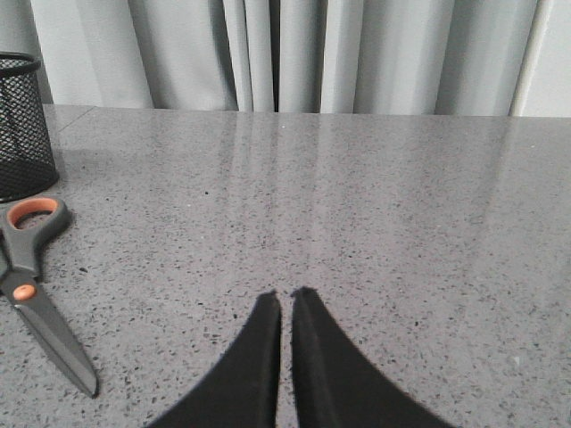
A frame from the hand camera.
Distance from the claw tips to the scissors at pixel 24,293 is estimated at 17.8cm.
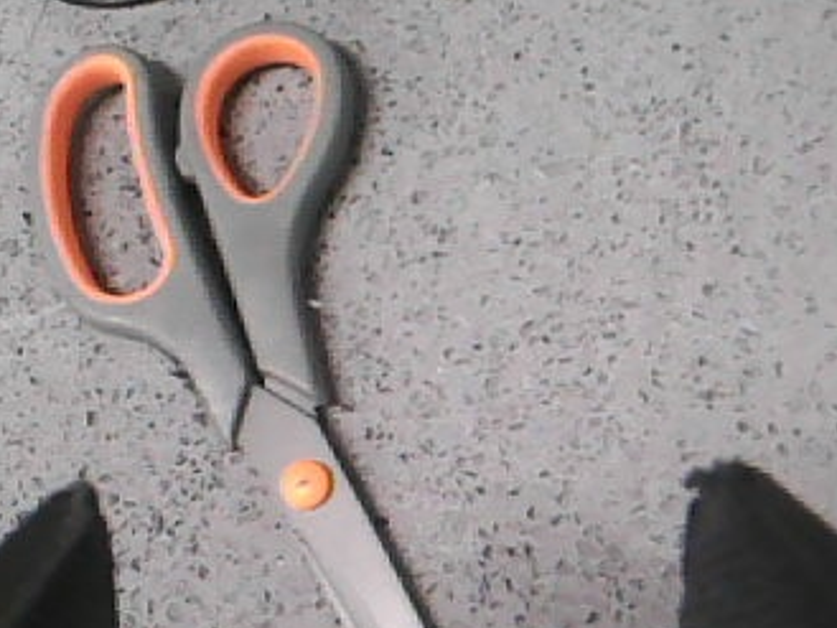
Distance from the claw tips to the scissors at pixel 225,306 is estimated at 15.4cm.
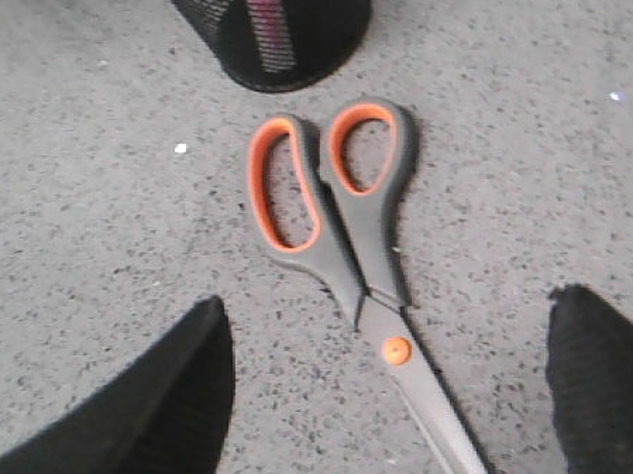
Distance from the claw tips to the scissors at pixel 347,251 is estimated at 15.7cm.
